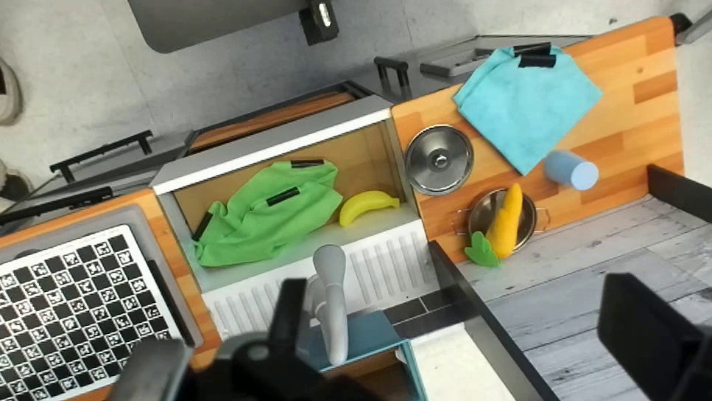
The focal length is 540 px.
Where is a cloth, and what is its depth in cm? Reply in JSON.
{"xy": [528, 107], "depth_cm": 69.3}
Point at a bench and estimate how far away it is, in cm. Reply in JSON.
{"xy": [632, 118], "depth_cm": 73.8}
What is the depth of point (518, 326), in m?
0.598
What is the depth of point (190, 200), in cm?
79.8
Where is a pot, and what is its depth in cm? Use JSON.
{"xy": [481, 213], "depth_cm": 74.5}
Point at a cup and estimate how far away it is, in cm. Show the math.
Pixel: (570, 169)
Edges: (543, 159), (596, 182)
Size in the image = √((596 - 543)² + (182 - 159)²) = 58 px
Physical size ≈ 7.7 cm
Depth = focal length · physical size / size in the image = 540 · 7.7 / 58 = 71.7 cm
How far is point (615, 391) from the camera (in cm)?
48.3
